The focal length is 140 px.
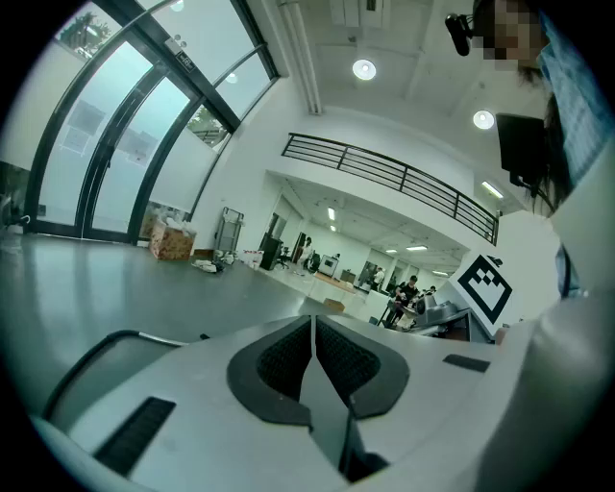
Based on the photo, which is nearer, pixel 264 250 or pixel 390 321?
pixel 390 321

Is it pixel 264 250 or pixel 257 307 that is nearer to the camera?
pixel 257 307

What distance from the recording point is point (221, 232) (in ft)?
8.79

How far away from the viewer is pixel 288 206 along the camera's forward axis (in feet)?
19.97

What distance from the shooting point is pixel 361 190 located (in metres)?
2.94

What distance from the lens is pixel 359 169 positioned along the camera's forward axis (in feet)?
10.31

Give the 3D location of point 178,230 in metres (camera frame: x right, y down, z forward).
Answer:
(-1.987, -0.219, 1.704)

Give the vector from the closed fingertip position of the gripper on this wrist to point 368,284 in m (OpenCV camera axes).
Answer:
(2.959, 2.084, 7.268)

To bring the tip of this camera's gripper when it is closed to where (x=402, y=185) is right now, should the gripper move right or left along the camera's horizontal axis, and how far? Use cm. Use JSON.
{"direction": "right", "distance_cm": 205.7}

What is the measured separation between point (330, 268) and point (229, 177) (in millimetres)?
3026

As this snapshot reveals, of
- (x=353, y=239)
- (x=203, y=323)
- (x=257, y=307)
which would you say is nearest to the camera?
(x=203, y=323)

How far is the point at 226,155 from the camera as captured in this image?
2.25m

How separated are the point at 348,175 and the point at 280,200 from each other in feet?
9.71

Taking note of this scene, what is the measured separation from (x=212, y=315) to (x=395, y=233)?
5.22 m

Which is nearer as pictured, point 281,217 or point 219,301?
point 219,301

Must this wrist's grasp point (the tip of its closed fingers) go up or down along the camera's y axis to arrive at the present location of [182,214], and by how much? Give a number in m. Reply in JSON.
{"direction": "up", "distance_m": 0.600}

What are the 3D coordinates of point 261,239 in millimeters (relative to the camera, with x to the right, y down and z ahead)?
(-1677, -172, 4652)

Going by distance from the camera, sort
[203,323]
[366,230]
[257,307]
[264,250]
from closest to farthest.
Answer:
[203,323], [257,307], [264,250], [366,230]

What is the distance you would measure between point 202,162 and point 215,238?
148.3 centimetres

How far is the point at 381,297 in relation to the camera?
16.751ft

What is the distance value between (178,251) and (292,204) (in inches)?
179.84

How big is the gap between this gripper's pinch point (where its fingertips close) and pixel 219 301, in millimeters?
1858

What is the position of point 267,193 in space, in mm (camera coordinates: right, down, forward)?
(-1296, -1476, 3960)

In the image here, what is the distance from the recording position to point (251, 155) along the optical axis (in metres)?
2.73

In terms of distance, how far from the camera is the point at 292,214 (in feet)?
22.01

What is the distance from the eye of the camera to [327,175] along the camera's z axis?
309.7 centimetres

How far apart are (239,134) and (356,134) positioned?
9.368 ft
